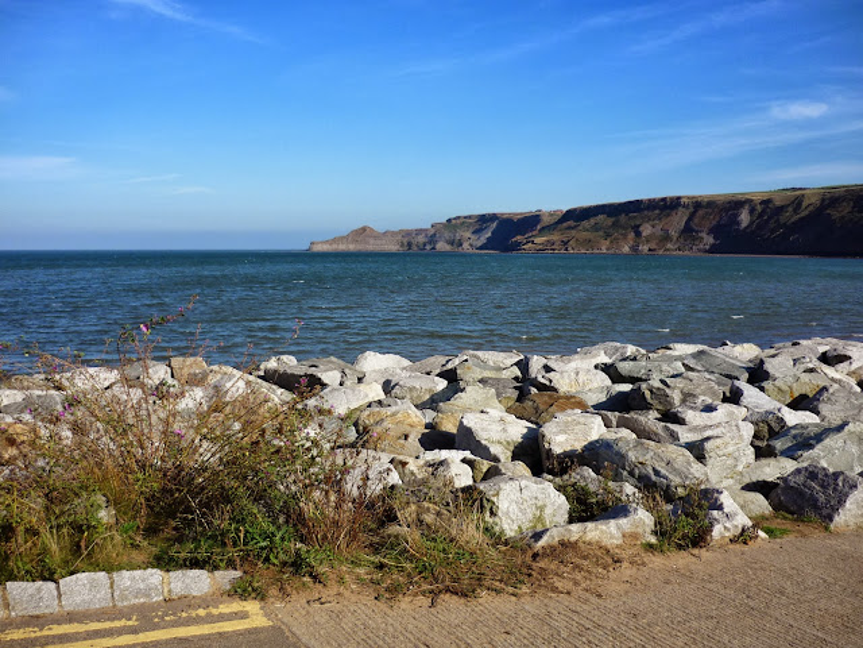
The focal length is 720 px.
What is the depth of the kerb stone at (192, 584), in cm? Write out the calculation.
Edge pixels: (168, 585), (211, 580)
Physical span ≈ 24.7 cm
Span in pixels = √((211 - 168)² + (585 - 580)²) = 43 px
Depth = focal length × physical span / span in pixels = 720 × 24.7 / 43 = 413.6 cm
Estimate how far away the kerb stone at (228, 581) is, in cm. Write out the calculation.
Edge pixels: (212, 573), (242, 573)
Physical span ≈ 17.7 cm
Span in pixels = 242 - 212 = 30 px
Depth = focal length × physical span / span in pixels = 720 × 17.7 / 30 = 424.8 cm
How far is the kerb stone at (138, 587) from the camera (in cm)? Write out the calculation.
Edge pixels: (112, 587), (163, 587)
Physical span ≈ 28.1 cm
Span in pixels = 163 - 112 = 51 px
Depth = focal length × physical span / span in pixels = 720 × 28.1 / 51 = 396.7 cm
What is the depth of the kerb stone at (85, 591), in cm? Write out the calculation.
Edge pixels: (59, 590), (111, 590)
Physical span ≈ 28.5 cm
Span in pixels = 111 - 59 = 52 px
Depth = focal length × physical span / span in pixels = 720 × 28.5 / 52 = 394.6 cm
